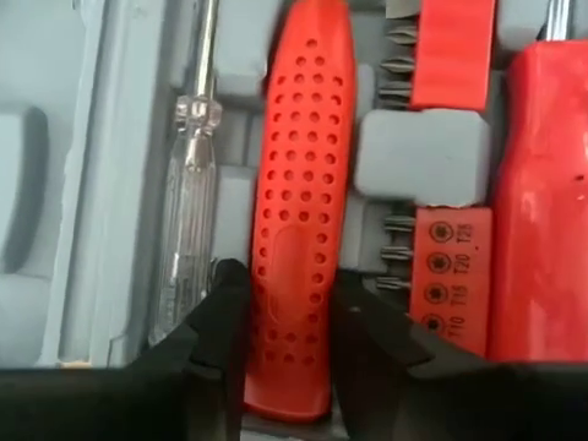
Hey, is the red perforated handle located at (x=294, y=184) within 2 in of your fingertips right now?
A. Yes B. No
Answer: A
